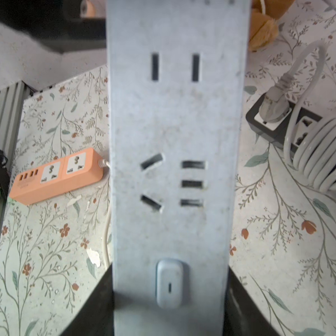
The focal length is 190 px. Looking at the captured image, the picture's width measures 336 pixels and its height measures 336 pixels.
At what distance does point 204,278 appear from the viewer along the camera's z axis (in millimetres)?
62

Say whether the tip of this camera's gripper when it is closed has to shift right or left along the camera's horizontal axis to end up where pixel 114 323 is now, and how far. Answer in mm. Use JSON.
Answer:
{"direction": "left", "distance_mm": 19}

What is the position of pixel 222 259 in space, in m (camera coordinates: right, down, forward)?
(0.018, 0.028, 0.061)

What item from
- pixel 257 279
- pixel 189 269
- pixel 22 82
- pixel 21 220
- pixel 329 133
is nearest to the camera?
pixel 189 269

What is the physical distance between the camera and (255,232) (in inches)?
9.61

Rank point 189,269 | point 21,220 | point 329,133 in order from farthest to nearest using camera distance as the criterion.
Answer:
point 21,220
point 329,133
point 189,269

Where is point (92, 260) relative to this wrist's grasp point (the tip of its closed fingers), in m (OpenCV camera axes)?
(-0.113, 0.079, 0.186)

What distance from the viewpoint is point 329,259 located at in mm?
215

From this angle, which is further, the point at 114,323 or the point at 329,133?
the point at 329,133

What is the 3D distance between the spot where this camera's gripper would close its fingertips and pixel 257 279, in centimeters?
18.2

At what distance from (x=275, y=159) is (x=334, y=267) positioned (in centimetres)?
13.3

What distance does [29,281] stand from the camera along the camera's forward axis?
0.295 m

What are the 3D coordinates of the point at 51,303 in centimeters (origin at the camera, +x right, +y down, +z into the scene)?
(-16.8, 18.2, 27.4)

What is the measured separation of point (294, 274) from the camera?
21.8cm

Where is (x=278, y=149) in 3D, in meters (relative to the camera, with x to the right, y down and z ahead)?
(0.159, -0.025, 0.268)

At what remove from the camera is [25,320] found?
274mm

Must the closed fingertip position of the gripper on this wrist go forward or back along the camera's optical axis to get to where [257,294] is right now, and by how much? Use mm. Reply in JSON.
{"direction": "forward", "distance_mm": 123}

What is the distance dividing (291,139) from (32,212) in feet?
1.403

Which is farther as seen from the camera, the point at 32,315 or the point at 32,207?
the point at 32,207

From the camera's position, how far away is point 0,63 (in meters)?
0.484

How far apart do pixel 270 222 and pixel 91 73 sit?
0.485 meters

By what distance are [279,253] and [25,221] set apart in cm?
40.7

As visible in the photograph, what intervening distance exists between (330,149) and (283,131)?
56 millimetres

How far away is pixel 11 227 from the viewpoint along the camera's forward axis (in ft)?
1.126

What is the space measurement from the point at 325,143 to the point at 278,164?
0.233 ft

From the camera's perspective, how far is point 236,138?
0.055 m

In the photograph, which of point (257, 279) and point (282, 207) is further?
point (282, 207)
